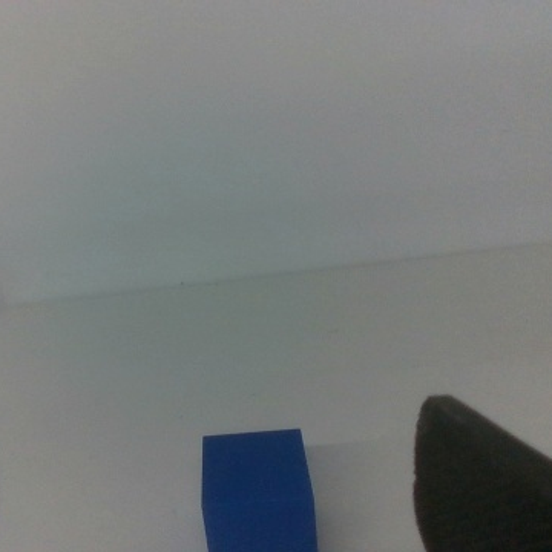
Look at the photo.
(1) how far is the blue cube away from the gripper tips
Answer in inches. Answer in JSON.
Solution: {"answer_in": 8.3}
